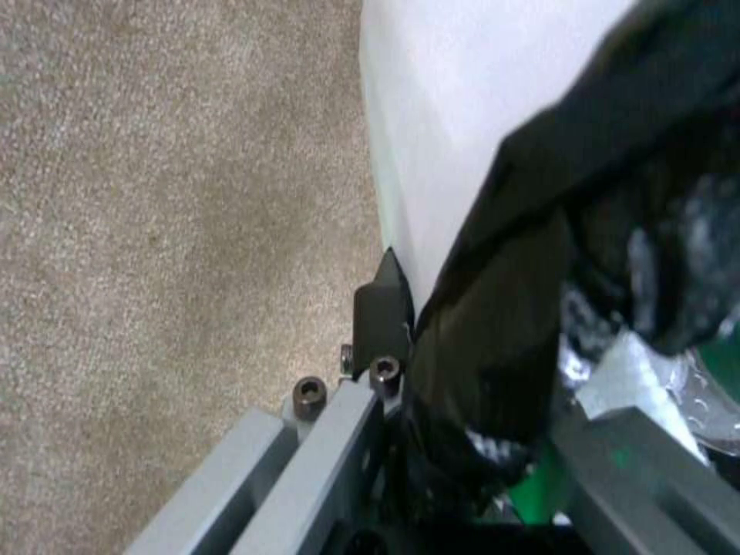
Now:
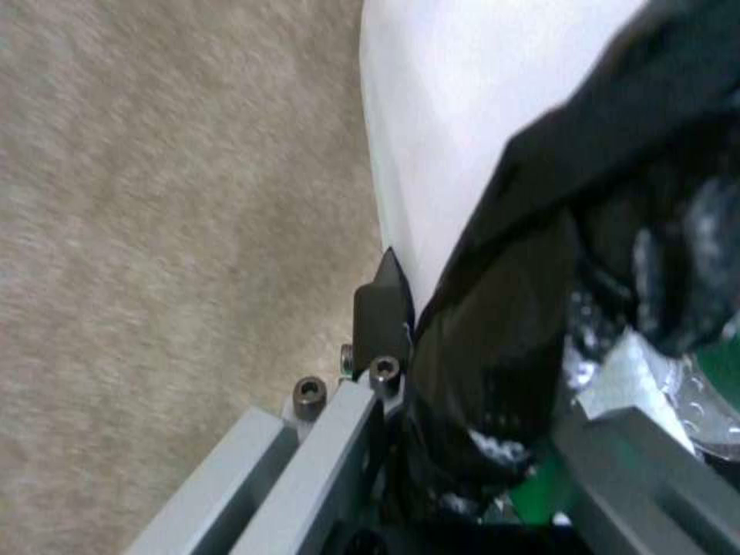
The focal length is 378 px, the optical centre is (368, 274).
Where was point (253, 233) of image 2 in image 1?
[177, 198]
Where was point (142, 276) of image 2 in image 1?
[39, 244]
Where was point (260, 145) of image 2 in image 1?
[182, 100]
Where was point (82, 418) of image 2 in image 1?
out of view
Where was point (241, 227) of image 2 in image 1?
[162, 191]
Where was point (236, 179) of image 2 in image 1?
[153, 137]
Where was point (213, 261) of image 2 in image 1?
[129, 228]
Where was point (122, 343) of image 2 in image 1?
[17, 319]
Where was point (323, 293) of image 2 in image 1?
[261, 264]
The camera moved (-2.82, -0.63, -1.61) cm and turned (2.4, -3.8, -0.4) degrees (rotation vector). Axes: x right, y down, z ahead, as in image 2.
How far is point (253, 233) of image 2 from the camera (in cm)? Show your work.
In image 1: (177, 198)
Lens distortion: small, but non-square pixels can throw off triangulation
Depth: about 28.9 cm
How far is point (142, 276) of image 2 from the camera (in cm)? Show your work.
In image 1: (39, 244)
Lens distortion: small
Corrected for the turn = (39, 244) rotated by (-2.4, 3.8, 0.4) degrees = (82, 259)
Shift in x = 82 - 142 = -60 px
Pixels from centre = 82 - 368 = -286 px
Depth = (focal length * move right - pixels from centre * move ahead) / shift = (378 * (-2.82) - (-286) * (-1.61)) / (-60) = (-1065.96 - 460.46) / (-60) = -1526.42 / (-60) = 25.4 cm
